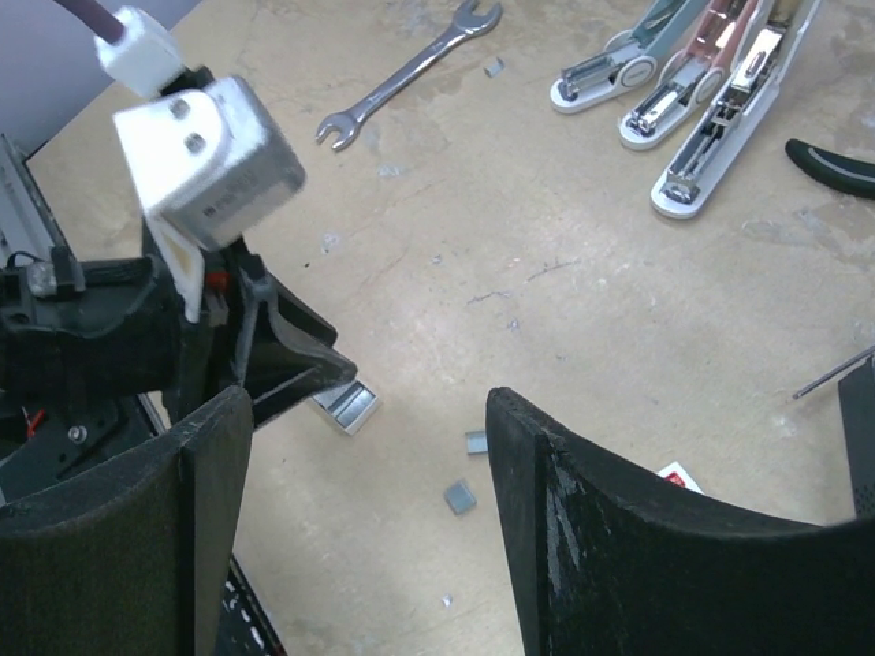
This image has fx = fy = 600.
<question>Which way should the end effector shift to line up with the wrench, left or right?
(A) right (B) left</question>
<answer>(A) right</answer>
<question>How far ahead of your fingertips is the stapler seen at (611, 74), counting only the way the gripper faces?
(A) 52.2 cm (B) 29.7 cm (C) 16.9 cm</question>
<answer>(B) 29.7 cm</answer>
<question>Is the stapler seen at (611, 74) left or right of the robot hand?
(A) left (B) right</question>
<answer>(B) right</answer>
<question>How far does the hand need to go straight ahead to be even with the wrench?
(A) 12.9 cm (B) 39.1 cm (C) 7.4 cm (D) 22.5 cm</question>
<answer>(B) 39.1 cm</answer>
